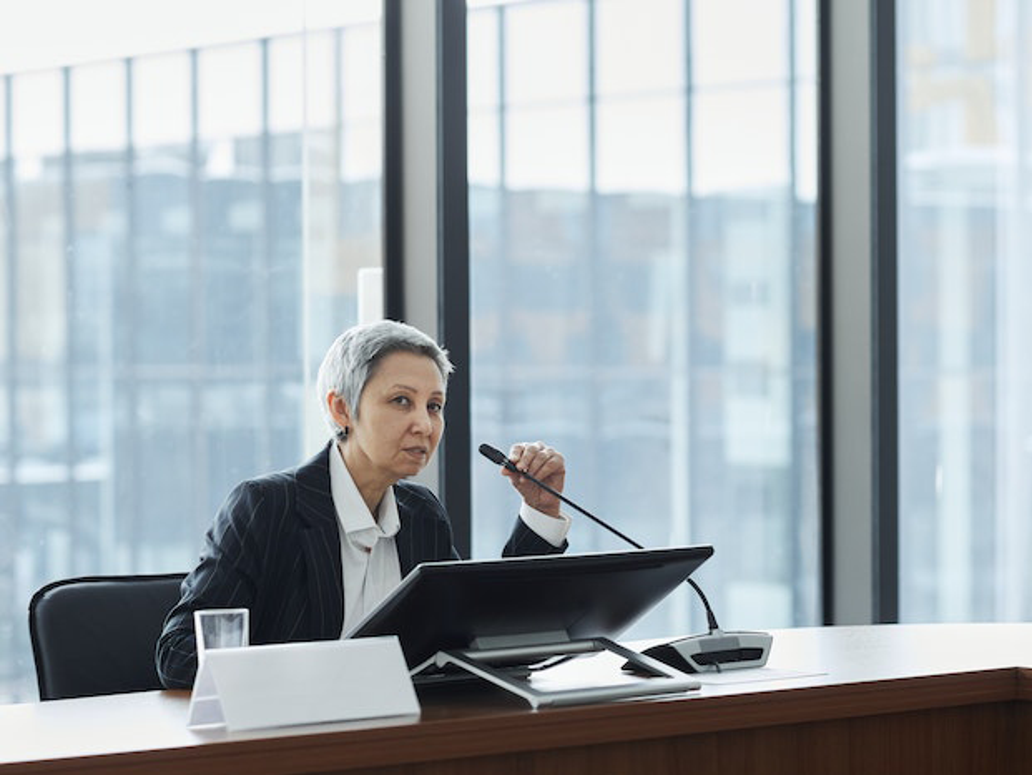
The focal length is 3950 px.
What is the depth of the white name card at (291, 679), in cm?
494.6
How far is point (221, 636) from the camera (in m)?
5.034
